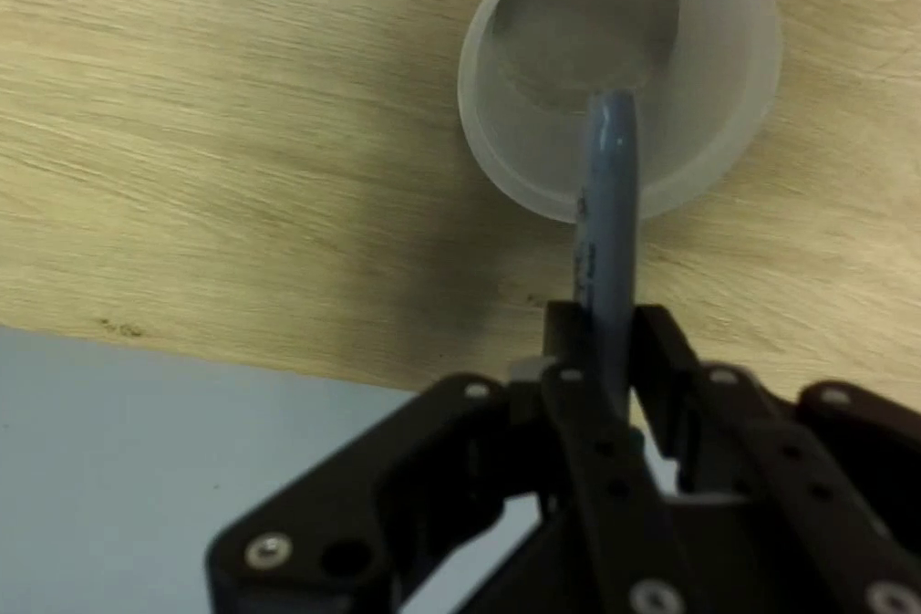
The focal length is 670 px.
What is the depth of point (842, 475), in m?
0.093
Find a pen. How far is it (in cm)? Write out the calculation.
Position in the image: (610, 186)
Opposite edges: (576, 251), (636, 254)
Span in the image = √((636 − 576)² + (254 − 251)²) = 60 px
True span ≈ 1.5 cm
Distance = focal length × true span / span in the image = 670 × 1.5 / 60 = 16.8 cm
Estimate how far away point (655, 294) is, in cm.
40.7
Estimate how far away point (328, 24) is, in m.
0.308
